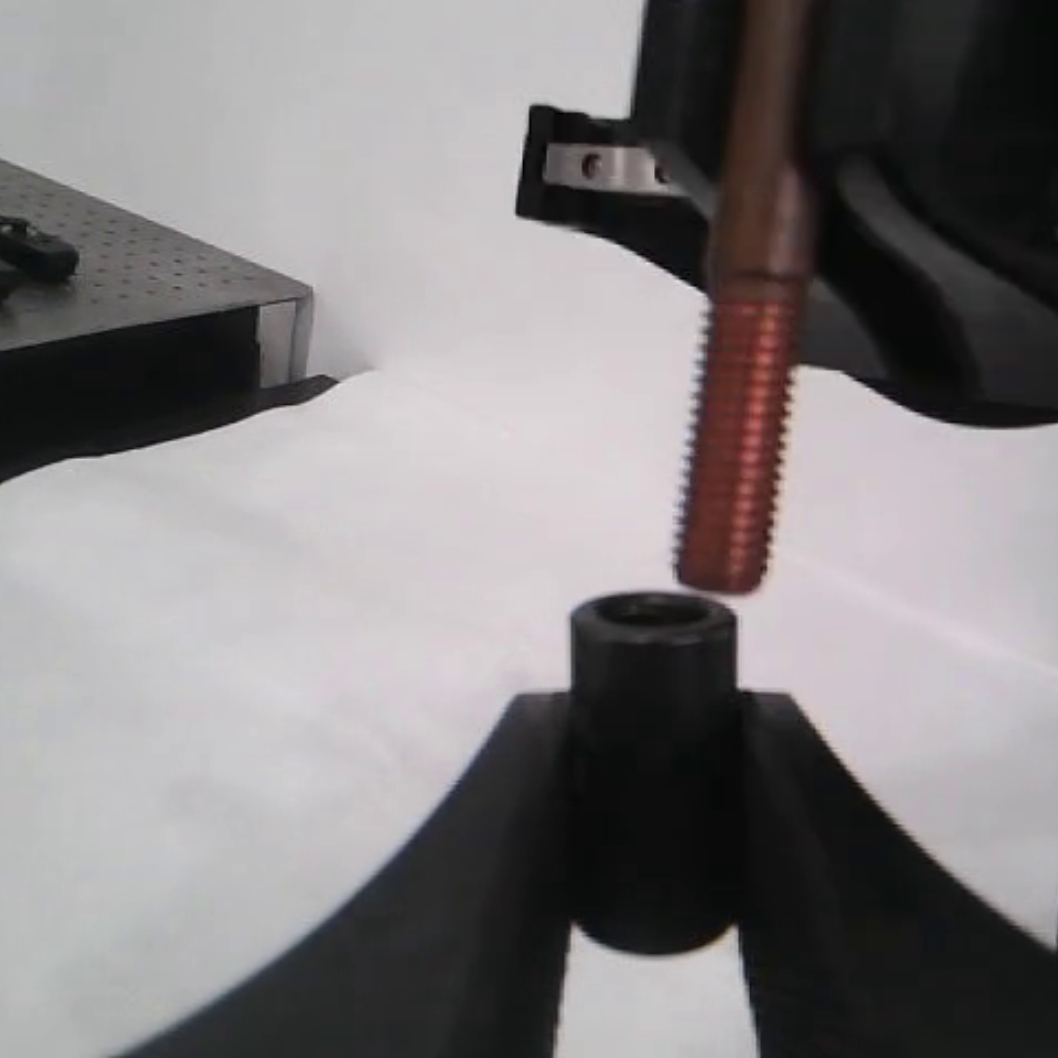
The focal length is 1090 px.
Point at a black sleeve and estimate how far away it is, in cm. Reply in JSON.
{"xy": [657, 761], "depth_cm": 10.2}
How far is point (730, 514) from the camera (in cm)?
9.5
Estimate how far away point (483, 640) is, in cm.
58.2
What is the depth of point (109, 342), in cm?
70.5
